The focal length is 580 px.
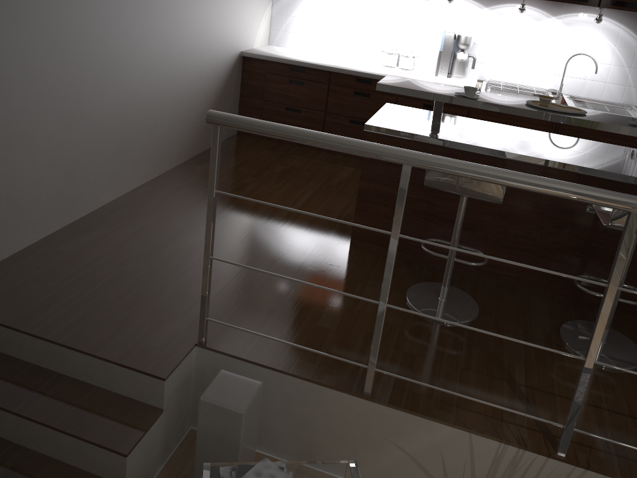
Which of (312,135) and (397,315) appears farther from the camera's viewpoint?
(397,315)

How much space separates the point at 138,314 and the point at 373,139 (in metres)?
1.59

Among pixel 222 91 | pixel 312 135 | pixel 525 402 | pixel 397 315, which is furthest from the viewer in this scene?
pixel 222 91

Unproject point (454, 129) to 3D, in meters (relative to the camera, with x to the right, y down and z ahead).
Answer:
(0.83, -0.66, 3.45)

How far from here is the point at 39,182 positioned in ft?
10.3

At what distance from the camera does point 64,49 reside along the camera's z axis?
300 centimetres

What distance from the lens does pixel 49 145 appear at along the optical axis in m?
3.12

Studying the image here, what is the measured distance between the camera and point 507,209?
10.8 feet

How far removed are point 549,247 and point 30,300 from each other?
270cm

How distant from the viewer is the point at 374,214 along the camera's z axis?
3550 mm

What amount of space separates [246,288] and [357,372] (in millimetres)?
791

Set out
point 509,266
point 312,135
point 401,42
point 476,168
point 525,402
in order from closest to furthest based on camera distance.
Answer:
point 476,168 < point 312,135 < point 525,402 < point 509,266 < point 401,42

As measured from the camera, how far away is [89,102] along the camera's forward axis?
10.9 feet

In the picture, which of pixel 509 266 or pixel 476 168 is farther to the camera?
pixel 509 266

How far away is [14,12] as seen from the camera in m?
2.62

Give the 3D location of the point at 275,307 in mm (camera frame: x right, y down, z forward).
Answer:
(-216, 331, 2976)

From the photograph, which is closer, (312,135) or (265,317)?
(312,135)

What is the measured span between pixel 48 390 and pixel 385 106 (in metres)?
2.51

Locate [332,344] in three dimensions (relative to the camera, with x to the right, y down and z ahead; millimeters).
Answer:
(66, 473, 2768)

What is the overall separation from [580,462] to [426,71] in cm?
385

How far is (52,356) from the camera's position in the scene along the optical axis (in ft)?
8.49

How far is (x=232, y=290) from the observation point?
121 inches

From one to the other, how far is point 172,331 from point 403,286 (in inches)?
50.7
